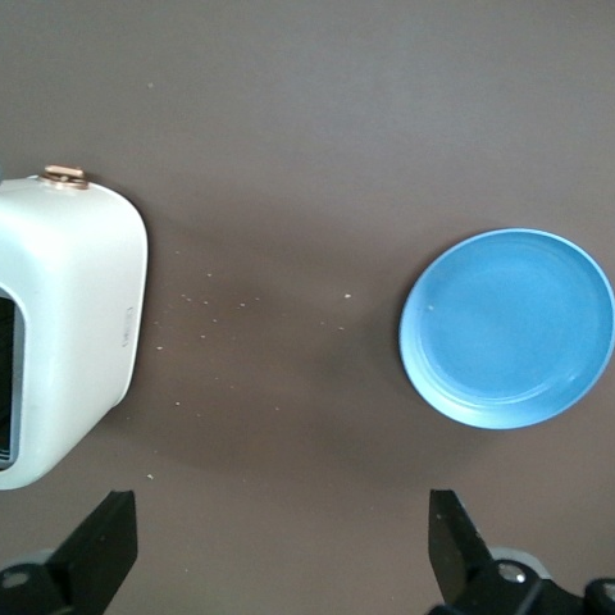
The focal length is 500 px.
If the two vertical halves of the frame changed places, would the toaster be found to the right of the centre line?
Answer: Yes.
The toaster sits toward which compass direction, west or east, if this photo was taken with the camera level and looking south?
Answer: East.
